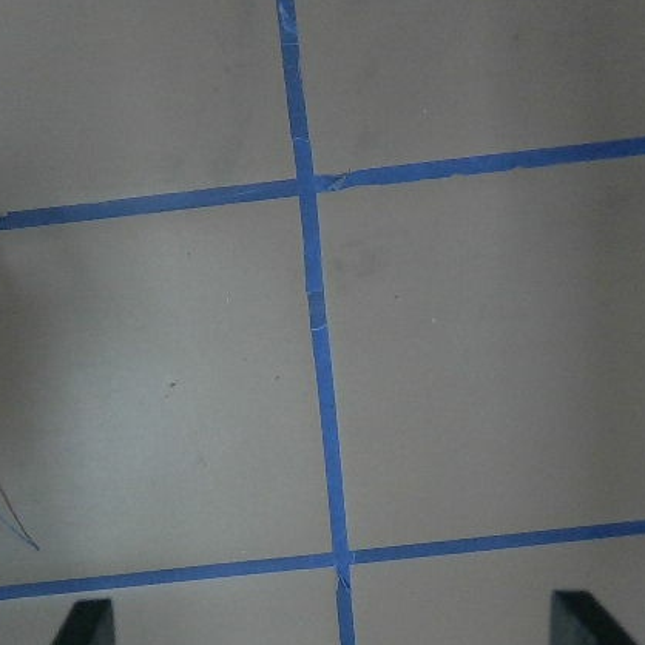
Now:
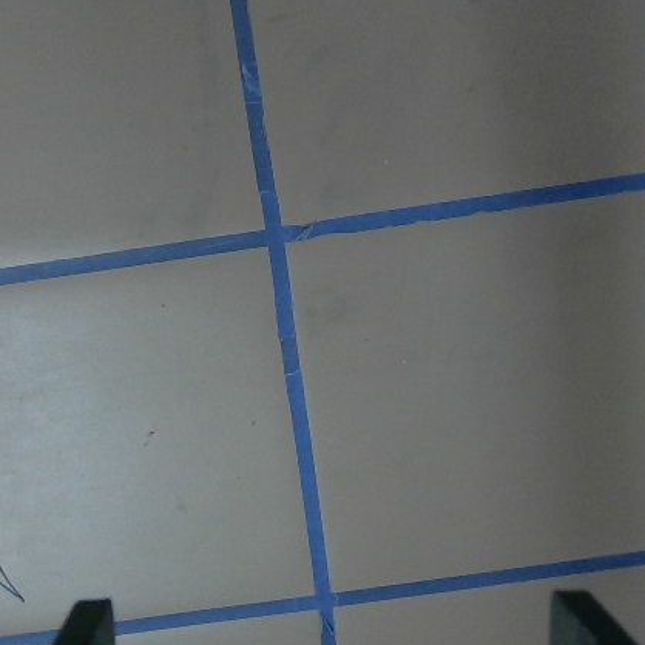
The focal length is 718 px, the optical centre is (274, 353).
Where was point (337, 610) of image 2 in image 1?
[353, 567]
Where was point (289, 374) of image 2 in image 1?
[315, 329]
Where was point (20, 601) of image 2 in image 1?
[35, 549]
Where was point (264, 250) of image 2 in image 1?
[295, 200]
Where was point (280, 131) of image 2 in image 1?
[315, 75]
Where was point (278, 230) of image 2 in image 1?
[310, 179]
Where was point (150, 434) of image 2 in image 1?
[171, 386]
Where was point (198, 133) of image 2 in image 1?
[230, 74]
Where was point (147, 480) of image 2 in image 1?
[166, 433]
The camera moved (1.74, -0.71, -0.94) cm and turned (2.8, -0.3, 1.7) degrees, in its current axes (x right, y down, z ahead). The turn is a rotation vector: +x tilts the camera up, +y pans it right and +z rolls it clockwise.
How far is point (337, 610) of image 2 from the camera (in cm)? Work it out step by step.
Same point in image 1: (353, 567)
Lens distortion: small
With the camera's turn undone = (353, 567) rotated by (-2.8, 0.3, -1.7) degrees = (365, 603)
Parallax in x = 365 - 337 = 28 px
Pixels from centre = 365 - 274 = 91 px
Depth = (focal length * move right - pixels from centre * move ahead) / parallax = (718 * 1.74 - 91 * (-0.94)) / 28 = (1249.32 - (-85.54)) / 28 = 1334.86 / 28 = 47.7 cm
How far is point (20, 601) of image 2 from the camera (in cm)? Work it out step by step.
Same point in image 1: (35, 549)
Lens distortion: small
With the camera's turn undone = (35, 549) rotated by (-2.8, 0.3, -1.7) degrees = (42, 594)
Parallax in x = 42 - 20 = 22 px
Pixels from centre = 42 - 274 = -232 px
Depth = (focal length * move right - pixels from centre * move ahead) / parallax = (718 * 1.74 - (-232) * (-0.94)) / 22 = (1249.32 - 218.08) / 22 = 1031.24 / 22 = 46.9 cm
